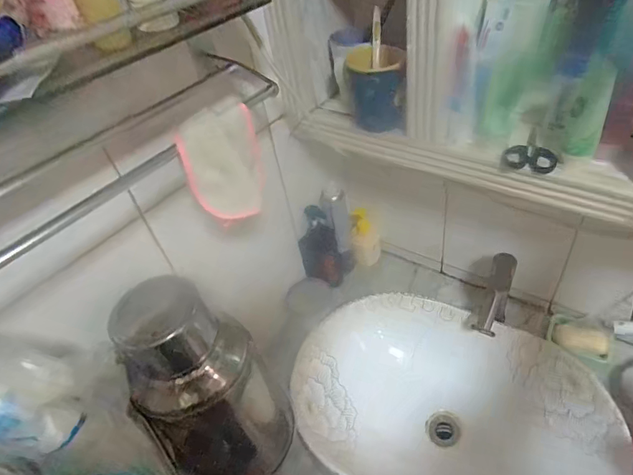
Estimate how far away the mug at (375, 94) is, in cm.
63.8
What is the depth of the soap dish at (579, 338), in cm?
83.9
